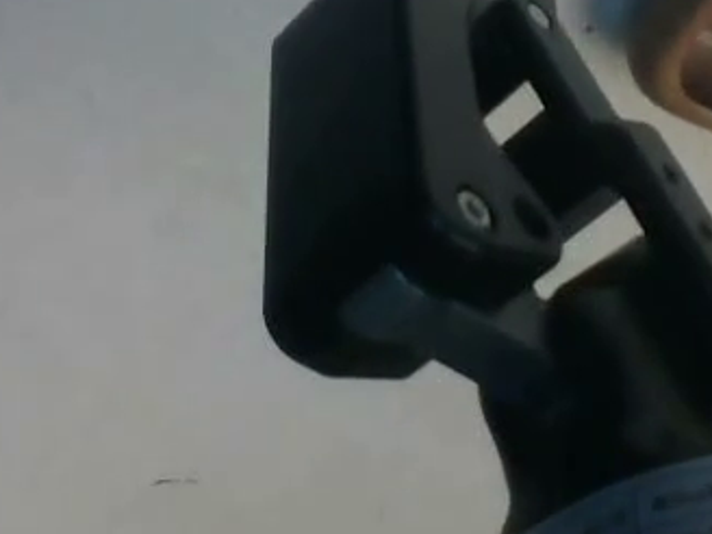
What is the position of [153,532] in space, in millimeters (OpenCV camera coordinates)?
(-72, 96, 486)

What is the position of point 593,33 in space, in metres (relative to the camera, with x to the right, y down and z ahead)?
(0.061, -0.060, 0.335)

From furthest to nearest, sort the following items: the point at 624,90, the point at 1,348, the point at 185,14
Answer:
the point at 1,348
the point at 624,90
the point at 185,14

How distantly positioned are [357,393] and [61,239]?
0.12 m

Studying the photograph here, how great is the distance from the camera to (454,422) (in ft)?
1.50

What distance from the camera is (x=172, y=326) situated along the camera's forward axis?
1.323 feet

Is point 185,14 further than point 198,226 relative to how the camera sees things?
No

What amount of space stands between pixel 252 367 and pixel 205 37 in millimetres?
130

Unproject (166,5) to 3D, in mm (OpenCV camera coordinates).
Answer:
(-44, -62, 318)

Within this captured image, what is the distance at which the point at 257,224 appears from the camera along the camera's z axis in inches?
14.75

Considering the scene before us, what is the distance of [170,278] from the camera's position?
388mm

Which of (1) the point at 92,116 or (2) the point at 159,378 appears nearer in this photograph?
(1) the point at 92,116

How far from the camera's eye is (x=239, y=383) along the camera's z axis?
0.43 metres

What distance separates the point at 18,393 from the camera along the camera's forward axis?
1.373ft

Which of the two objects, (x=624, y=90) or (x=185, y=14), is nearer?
(x=185, y=14)

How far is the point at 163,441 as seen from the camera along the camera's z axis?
1.463ft

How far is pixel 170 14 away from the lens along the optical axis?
31.9cm

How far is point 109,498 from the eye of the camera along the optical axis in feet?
1.53

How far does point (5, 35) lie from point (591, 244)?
0.567 feet

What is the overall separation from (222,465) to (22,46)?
7.32 inches

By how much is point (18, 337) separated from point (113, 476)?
78 millimetres

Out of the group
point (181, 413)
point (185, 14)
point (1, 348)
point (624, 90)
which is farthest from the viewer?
point (181, 413)

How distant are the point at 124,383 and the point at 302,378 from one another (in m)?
0.06
